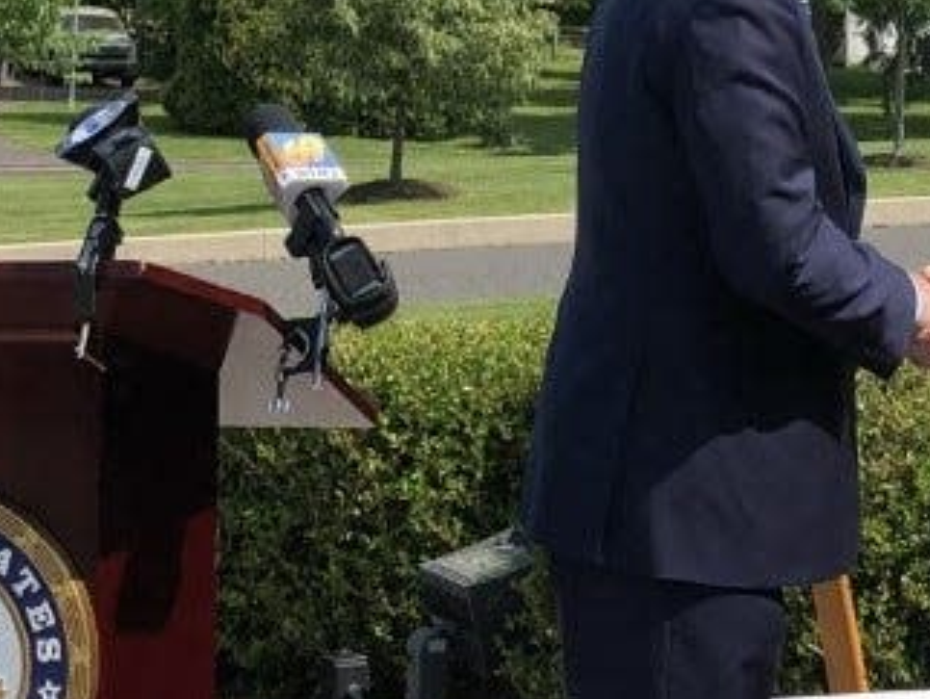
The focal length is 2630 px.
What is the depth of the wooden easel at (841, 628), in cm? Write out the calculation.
Edges: (828, 581), (850, 694)
Real span across the line of sight ≈ 19.8 cm
Span in the image = √((850 − 828)² + (694 − 581)²) = 115 px
Depth = focal length × real span / span in the image = 2630 × 19.8 / 115 = 452.8 cm
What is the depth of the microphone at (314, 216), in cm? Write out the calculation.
Edges: (268, 103), (371, 328)
Real span across the line of sight ≈ 29.2 cm
Span in the image = √((371 − 268)² + (328 − 103)²) = 247 px
Depth = focal length × real span / span in the image = 2630 × 29.2 / 247 = 310.9 cm
